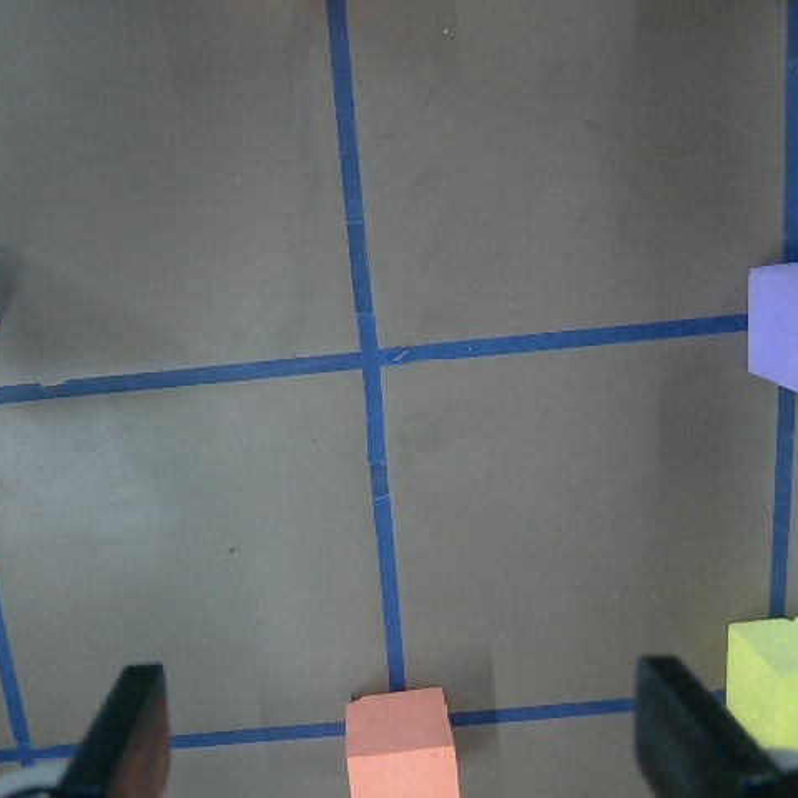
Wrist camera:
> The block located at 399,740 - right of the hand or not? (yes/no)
Yes.
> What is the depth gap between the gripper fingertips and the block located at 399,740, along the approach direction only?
26.3 centimetres.
